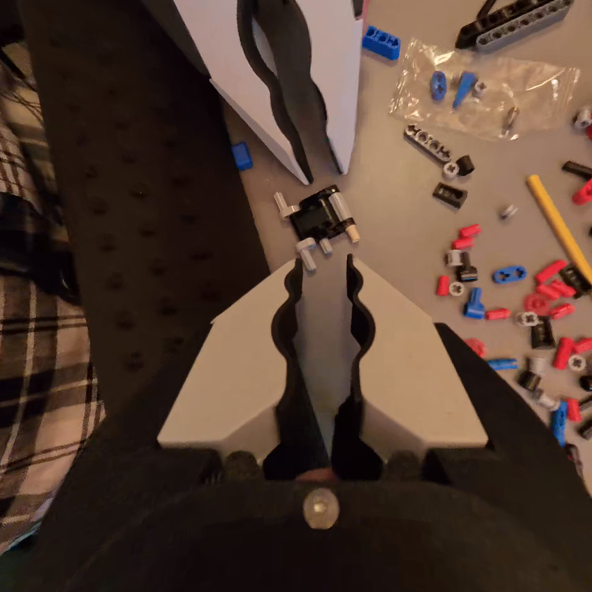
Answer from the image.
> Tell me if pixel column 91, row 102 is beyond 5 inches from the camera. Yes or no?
yes
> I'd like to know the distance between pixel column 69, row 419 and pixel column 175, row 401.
~6 inches
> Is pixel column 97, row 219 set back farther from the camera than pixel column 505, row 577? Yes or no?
yes
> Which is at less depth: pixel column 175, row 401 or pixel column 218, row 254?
pixel column 175, row 401
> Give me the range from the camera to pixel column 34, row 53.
~8 inches
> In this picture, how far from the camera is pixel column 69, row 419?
~7 inches
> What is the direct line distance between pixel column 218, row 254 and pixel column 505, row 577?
~6 inches
